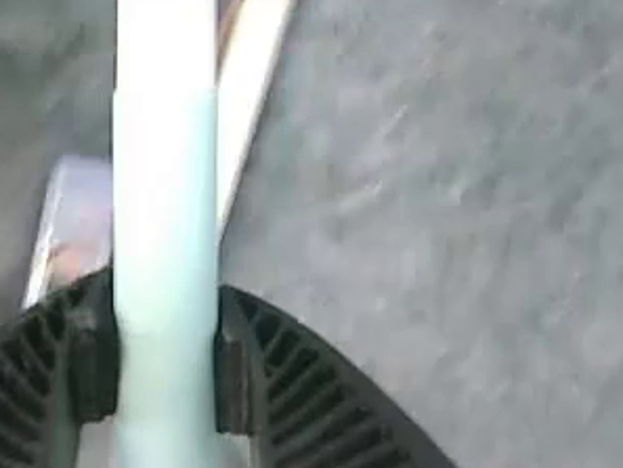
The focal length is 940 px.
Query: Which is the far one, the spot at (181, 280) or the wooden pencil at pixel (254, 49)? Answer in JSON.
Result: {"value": "wooden pencil at pixel (254, 49)"}
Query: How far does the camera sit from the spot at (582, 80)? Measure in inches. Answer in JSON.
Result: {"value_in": 9.0}
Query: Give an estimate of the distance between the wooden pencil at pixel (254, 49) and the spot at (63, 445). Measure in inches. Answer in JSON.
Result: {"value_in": 5.0}
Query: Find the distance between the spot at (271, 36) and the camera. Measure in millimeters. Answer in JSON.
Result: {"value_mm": 213}
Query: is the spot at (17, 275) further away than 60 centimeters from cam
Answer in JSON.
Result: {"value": false}
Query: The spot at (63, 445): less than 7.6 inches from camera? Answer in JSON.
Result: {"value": true}
